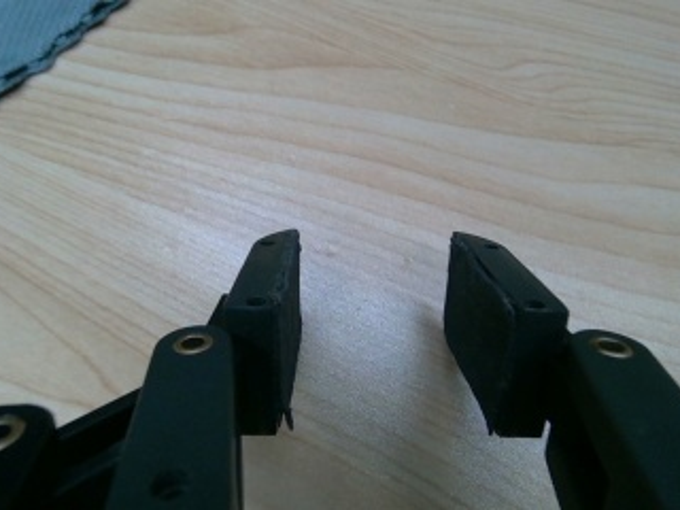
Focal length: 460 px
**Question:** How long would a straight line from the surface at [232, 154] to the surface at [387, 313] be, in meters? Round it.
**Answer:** 0.07 m

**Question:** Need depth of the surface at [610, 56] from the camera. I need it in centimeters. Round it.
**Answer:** 17 cm

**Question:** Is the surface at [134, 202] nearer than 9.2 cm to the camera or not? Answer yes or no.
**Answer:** no

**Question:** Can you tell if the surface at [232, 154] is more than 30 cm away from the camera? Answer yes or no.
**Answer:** no

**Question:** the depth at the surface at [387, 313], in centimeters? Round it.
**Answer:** 11 cm

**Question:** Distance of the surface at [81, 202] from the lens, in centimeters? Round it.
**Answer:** 13 cm

